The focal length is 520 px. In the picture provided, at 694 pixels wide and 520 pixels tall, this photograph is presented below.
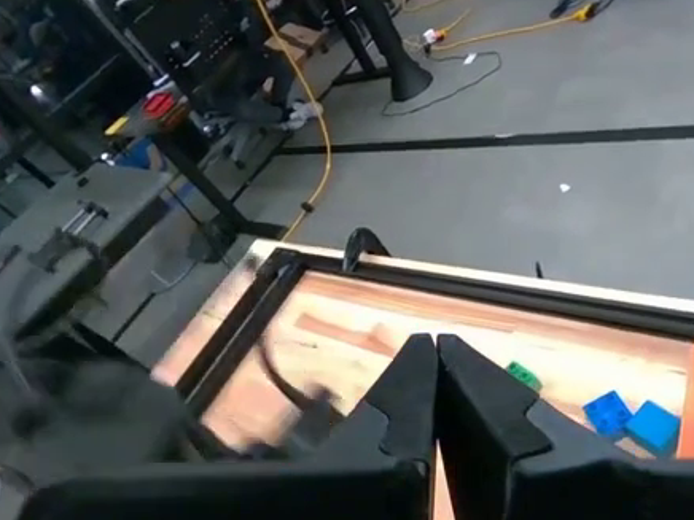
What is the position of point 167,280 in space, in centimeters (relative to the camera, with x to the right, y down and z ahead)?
(-100.4, 11.8, 302.3)

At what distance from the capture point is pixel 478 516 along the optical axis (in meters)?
0.072

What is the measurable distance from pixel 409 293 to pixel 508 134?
189.4 centimetres

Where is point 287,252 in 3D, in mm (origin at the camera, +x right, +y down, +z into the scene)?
(-94, -13, 856)

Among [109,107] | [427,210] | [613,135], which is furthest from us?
[109,107]

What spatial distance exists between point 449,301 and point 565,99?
6.646 ft

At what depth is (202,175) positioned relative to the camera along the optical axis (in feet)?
9.379

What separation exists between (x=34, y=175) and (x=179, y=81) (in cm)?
188.5

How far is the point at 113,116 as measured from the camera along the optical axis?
3.727 meters

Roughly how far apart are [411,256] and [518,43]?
1574 millimetres

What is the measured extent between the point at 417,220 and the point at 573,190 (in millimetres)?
662

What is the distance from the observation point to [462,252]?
1.967 meters

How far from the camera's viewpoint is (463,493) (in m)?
0.079

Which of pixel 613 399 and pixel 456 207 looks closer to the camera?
pixel 613 399

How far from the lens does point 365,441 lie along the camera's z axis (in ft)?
0.205

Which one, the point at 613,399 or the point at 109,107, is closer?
the point at 613,399

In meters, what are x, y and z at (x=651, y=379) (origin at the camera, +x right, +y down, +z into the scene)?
(0.263, 0.103, 0.423)

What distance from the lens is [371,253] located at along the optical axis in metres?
0.756

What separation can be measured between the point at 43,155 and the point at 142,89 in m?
0.786

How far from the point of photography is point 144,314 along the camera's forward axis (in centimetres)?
289.9

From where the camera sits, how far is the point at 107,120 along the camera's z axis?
371.6 centimetres

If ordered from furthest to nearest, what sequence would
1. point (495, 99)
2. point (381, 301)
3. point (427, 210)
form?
point (495, 99)
point (427, 210)
point (381, 301)
